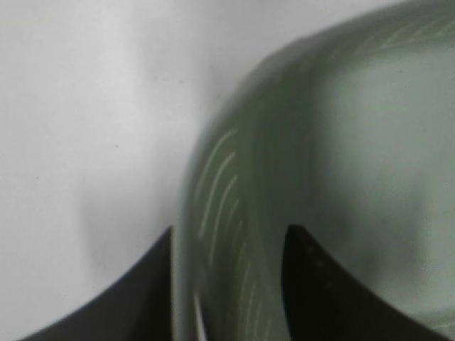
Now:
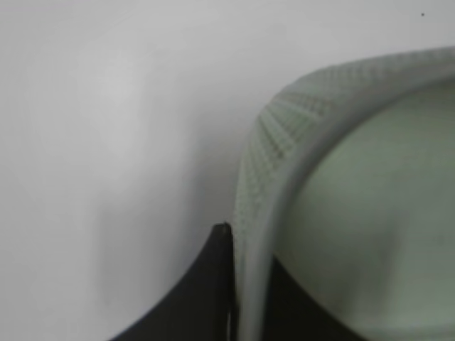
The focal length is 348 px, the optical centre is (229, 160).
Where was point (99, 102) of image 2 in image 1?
[22, 246]
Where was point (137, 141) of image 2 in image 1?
[75, 280]
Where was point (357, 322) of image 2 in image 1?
out of view
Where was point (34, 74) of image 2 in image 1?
out of view
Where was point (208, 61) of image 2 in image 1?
[142, 181]
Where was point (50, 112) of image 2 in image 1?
out of view
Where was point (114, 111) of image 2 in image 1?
[41, 252]
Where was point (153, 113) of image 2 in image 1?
[88, 248]
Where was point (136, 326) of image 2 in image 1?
on the gripper
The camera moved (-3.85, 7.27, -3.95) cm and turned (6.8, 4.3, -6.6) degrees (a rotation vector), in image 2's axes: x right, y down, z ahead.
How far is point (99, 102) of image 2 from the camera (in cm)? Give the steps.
Match in image 1: (22, 246)
Lens distortion: small
Without the rotation = (22, 246) rotated by (-6.8, -4.3, 6.6) degrees = (-35, 268)
Parallax in y = 268 - 102 = 166 px
Pixels from centre = 268 - 160 = 108 px
Depth = (focal length × move down - pixels from centre × move ahead) / parallax = (348 × 7.27 - 108 × (-3.95)) / 166 = (2529.96 - (-426.6)) / 166 = 2956.56 / 166 = 17.8 cm
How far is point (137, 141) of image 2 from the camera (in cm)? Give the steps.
Match in image 1: (75, 280)
Lens distortion: small
Without the rotation = (75, 280) rotated by (-6.8, -4.3, 6.6) degrees = (18, 312)
Parallax in y = 312 - 141 = 171 px
Pixels from centre = 312 - 160 = 152 px
Depth = (focal length × move down - pixels from centre × move ahead) / parallax = (348 × 7.27 - 152 × (-3.95)) / 171 = (2529.96 - (-600.4)) / 171 = 3130.36 / 171 = 18.3 cm
